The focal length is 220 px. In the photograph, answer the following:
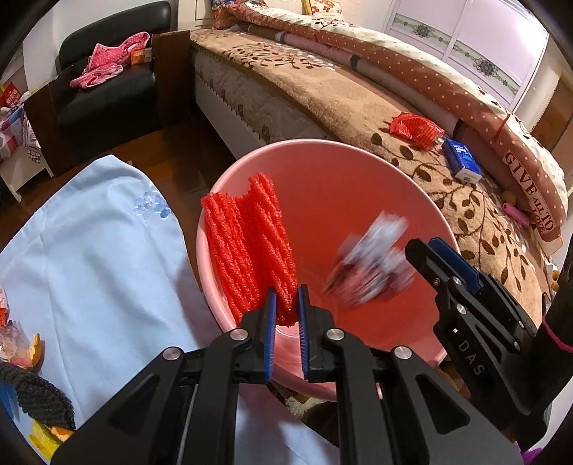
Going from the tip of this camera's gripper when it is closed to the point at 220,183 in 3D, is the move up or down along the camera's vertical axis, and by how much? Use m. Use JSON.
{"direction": "up", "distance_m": 0.072}

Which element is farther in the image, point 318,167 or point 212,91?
point 212,91

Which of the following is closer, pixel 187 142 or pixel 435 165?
pixel 435 165

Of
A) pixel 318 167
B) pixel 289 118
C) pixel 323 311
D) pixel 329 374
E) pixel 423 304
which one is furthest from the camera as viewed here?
pixel 289 118

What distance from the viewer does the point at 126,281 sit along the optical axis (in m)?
0.127

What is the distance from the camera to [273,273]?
0.389 feet

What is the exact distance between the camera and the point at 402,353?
6.3 centimetres

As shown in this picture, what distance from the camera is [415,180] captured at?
0.259 metres

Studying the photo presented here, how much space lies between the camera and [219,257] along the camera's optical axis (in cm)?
11.9

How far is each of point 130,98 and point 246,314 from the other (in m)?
1.141

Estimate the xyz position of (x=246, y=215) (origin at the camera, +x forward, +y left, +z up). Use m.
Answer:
(0.131, 0.025, 0.012)

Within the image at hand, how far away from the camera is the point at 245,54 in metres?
0.477

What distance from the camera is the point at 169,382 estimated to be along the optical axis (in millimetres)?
49

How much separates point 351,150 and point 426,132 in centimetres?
17.2

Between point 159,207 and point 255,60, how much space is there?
1.700ft

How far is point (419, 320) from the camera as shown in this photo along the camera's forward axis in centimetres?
16.4

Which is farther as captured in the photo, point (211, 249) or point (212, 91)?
point (212, 91)

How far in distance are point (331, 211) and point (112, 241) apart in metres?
0.222

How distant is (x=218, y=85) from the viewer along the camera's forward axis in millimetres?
637

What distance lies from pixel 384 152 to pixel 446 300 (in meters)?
0.248

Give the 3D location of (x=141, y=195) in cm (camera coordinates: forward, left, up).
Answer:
(17.1, 13.7, 3.7)

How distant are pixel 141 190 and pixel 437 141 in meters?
0.443

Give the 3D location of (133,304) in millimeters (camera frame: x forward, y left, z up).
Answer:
(120, 107, -48)

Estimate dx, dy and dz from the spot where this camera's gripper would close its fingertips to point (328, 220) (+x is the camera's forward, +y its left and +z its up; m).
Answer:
(0.120, -0.047, 0.053)

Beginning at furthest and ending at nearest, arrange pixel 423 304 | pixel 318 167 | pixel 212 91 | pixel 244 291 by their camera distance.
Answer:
pixel 212 91, pixel 318 167, pixel 423 304, pixel 244 291

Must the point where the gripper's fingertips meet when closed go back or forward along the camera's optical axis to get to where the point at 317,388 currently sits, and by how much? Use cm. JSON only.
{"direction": "back", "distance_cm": 3.9}

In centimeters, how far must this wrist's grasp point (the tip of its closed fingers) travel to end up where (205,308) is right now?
7.9
